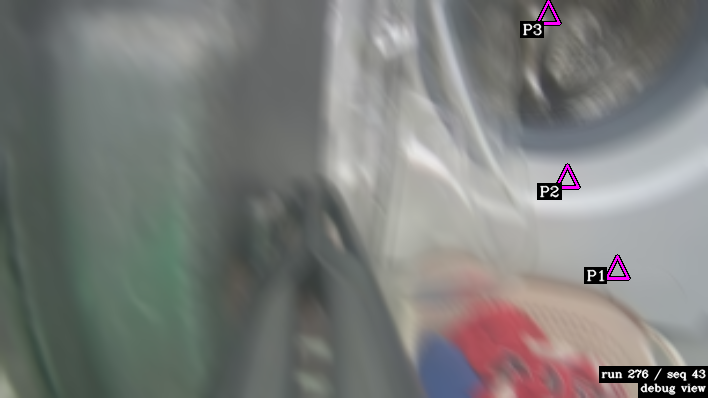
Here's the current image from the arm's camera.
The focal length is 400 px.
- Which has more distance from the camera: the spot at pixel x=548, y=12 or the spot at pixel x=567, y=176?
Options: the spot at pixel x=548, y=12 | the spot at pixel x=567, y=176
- the spot at pixel x=548, y=12
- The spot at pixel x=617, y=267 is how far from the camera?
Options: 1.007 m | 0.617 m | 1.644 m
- 0.617 m
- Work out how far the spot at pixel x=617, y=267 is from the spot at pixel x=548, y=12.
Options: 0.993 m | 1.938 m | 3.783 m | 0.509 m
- 0.509 m
